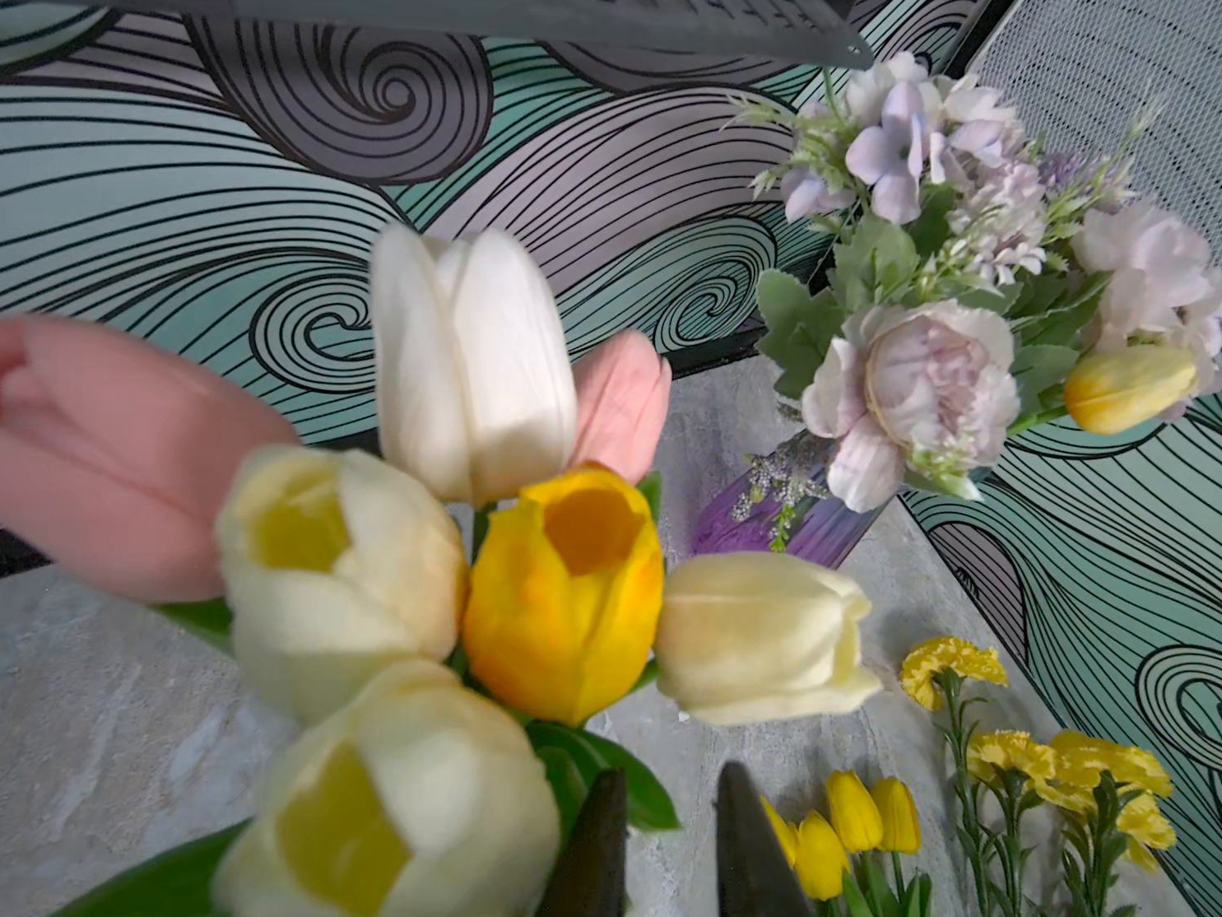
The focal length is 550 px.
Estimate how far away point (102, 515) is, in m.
0.071
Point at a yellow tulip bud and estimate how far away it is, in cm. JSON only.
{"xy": [1131, 386], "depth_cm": 23.2}
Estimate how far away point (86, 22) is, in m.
0.203
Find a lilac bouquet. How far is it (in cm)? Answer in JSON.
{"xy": [931, 382], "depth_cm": 16.7}
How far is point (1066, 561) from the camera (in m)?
0.521
